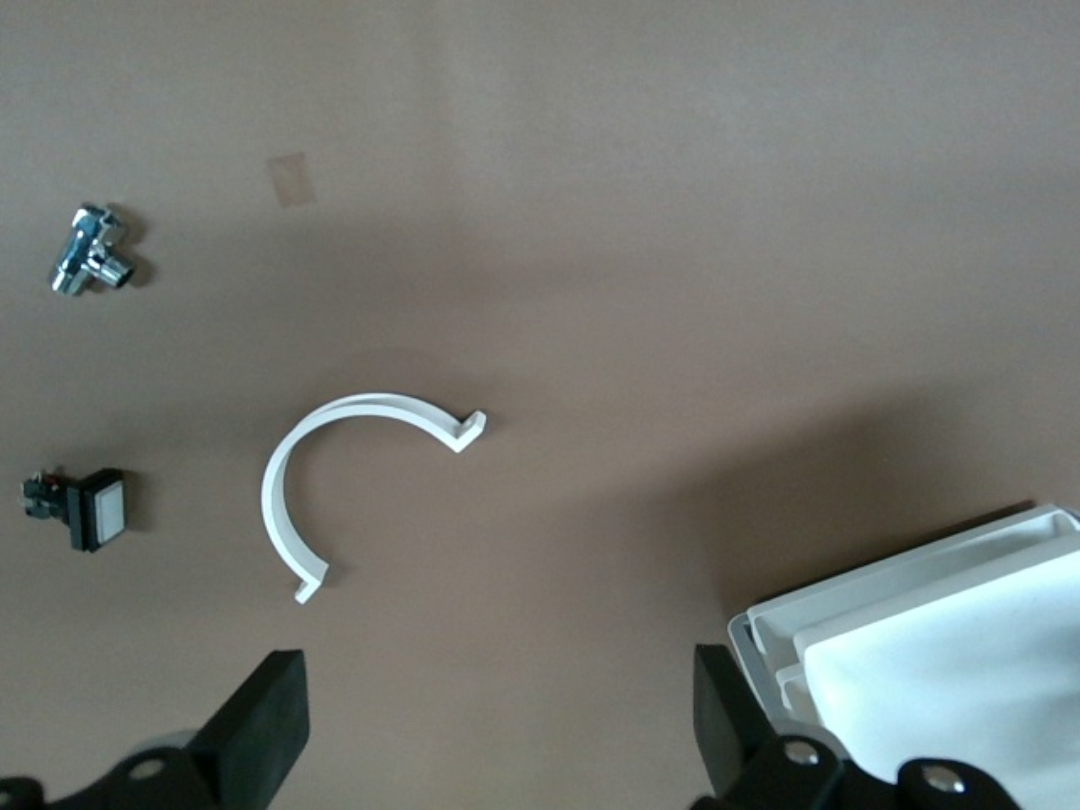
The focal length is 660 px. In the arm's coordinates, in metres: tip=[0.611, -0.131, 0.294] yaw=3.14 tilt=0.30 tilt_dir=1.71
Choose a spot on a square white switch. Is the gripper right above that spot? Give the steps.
Square white switch: pixel (85, 508)
Going straight down, the gripper lands at: (508, 340)
Offset right in the image ≈ -0.289 m
Offset up in the image ≈ -0.097 m
Image right, in the arm's axes = (cos(yaw), sin(yaw)) = (cos(3.14), sin(3.14)) = (-1.000, 0.002)
Image up, in the arm's axes = (-sin(yaw), cos(yaw)) = (-0.002, -1.000)
Move = offset right × image right + offset up × image up = -0.289 × (-1.000, 0.002) + (-0.097) × (-0.002, -1.000) = (0.289, 0.096) m
Target = tip + move = (0.611, -0.131) + (0.289, 0.096) = (0.900, -0.035) m
Length of the move = √(0.289² + 0.096²) = 0.305 m
Lined up (within 0.02 m)? 0.305 ≥ 0.02, so no
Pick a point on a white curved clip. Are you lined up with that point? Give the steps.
White curved clip: pixel (275, 486)
Going straight down, the gripper lands at: (508, 340)
Offset right in the image ≈ -0.169 m
Offset up in the image ≈ -0.098 m
Image right, in the arm's axes = (cos(yaw), sin(yaw)) = (cos(3.14), sin(3.14)) = (-1.000, 0.002)
Image up, in the arm's axes = (-sin(yaw), cos(yaw)) = (-0.002, -1.000)
Move = offset right × image right + offset up × image up = -0.169 × (-1.000, 0.002) + (-0.098) × (-0.002, -1.000) = (0.169, 0.098) m
Target = tip + move = (0.611, -0.131) + (0.169, 0.098) = (0.780, -0.033) m
Length of the move = √(0.169² + 0.098²) = 0.195 m
Lined up (within 0.02 m)? 0.195 ≥ 0.02, so no
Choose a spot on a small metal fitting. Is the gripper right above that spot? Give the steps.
Small metal fitting: pixel (93, 252)
Going straight down, the gripper lands at: (508, 340)
Offset right in the image ≈ -0.249 m
Offset up in the image ≈ 0.069 m
Image right, in the arm's axes = (cos(yaw), sin(yaw)) = (cos(3.14), sin(3.14)) = (-1.000, 0.002)
Image up, in the arm's axes = (-sin(yaw), cos(yaw)) = (-0.002, -1.000)
Move = offset right × image right + offset up × image up = -0.249 × (-1.000, 0.002) + 0.069 × (-0.002, -1.000) = (0.249, -0.069) m
Target = tip + move = (0.611, -0.131) + (0.249, -0.069) = (0.860, -0.200) m
Length of the move = √(0.249² + (-0.069)²) = 0.258 m
Lined up (within 0.02 m)? 0.258 ≥ 0.02, so no
